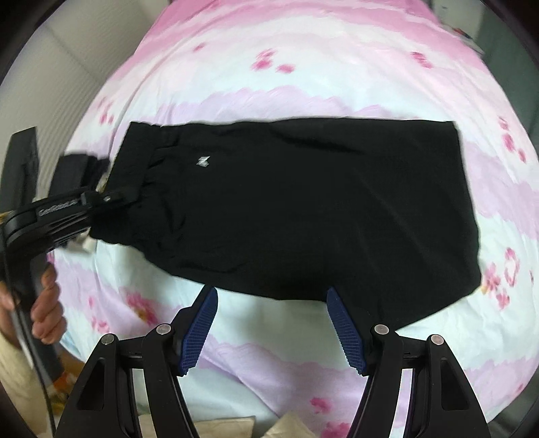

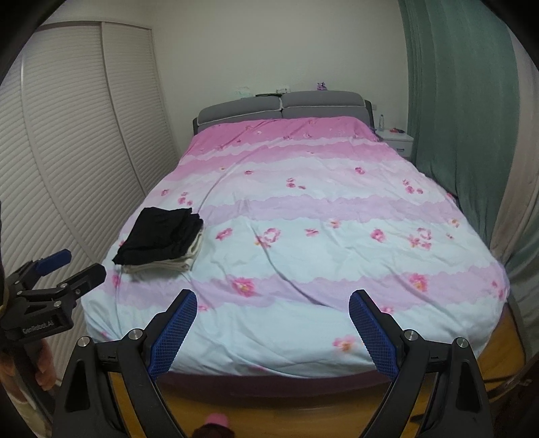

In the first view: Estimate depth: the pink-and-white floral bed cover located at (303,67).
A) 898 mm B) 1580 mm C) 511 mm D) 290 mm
D)
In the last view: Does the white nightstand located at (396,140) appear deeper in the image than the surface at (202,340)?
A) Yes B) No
A)
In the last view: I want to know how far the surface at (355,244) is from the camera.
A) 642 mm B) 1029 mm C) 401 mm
A)
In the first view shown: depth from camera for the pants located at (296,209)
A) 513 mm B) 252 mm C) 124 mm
B)
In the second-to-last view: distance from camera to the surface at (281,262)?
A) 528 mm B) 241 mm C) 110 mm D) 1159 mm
B)
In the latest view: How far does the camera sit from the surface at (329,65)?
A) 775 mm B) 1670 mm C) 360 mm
B)
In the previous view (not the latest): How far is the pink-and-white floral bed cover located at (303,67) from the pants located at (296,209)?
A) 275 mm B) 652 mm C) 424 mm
A)
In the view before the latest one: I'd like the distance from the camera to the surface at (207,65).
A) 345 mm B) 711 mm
A)
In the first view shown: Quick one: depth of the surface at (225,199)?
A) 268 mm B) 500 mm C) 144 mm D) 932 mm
A)
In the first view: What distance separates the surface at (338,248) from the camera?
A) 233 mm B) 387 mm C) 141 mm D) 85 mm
A)
